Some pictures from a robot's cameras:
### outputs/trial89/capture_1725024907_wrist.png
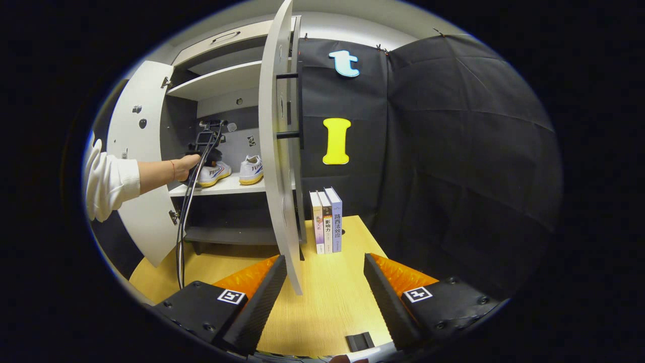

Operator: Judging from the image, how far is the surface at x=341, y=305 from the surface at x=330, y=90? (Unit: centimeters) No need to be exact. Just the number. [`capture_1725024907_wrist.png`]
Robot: 110
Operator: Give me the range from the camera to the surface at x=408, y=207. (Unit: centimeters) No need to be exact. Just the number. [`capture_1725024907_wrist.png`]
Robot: 84
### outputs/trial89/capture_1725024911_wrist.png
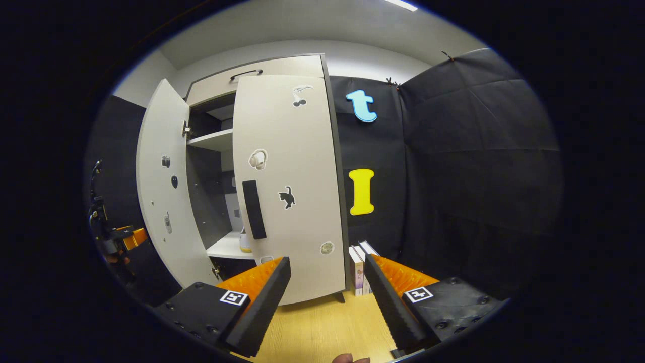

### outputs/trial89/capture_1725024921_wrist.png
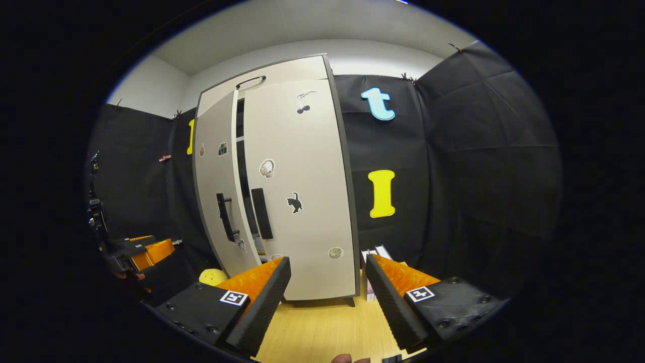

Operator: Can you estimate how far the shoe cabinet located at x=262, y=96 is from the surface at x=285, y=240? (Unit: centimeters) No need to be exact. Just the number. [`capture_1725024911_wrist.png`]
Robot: 43
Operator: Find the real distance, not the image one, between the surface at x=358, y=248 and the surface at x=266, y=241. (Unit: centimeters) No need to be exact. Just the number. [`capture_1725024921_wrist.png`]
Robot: 27
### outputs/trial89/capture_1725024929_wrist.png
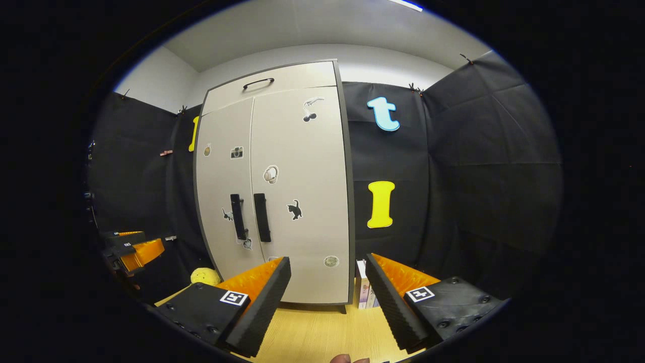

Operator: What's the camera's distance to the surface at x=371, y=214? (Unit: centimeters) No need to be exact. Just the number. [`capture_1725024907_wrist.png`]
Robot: 113
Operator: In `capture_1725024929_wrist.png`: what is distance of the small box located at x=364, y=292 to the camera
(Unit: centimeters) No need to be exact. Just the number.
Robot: 49
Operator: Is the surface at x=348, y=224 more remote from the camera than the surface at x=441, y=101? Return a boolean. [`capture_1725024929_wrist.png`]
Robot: false
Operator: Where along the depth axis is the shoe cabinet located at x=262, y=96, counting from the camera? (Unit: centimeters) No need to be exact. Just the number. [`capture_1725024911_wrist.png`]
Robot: 33
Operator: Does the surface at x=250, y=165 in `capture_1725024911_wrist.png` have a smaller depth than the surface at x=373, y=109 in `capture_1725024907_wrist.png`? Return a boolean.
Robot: true
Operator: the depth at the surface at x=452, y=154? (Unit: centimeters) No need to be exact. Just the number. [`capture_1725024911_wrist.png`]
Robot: 62
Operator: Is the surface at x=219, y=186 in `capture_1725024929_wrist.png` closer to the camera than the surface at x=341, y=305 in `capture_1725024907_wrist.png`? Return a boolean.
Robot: false
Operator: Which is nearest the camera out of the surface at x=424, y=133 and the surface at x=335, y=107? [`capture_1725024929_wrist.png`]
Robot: surface at x=335, y=107
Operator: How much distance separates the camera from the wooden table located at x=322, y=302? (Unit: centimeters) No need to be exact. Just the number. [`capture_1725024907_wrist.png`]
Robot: 35
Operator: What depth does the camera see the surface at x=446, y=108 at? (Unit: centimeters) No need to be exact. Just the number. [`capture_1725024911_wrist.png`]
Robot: 59
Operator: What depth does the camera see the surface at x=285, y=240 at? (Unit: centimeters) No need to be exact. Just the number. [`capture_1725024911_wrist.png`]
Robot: 39
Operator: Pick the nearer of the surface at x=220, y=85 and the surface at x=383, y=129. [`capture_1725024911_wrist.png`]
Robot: surface at x=220, y=85
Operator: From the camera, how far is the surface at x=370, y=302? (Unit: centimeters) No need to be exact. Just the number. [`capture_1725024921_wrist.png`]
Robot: 49
